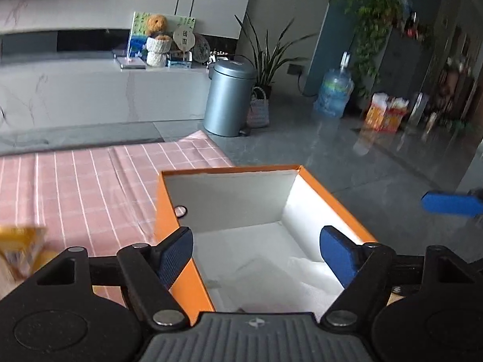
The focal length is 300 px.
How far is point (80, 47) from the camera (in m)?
1.329
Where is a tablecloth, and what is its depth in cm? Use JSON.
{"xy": [69, 190], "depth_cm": 39.6}
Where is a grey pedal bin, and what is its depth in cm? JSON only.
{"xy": [229, 100], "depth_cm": 154.4}
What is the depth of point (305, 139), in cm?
192.2
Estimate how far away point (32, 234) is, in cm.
26.2
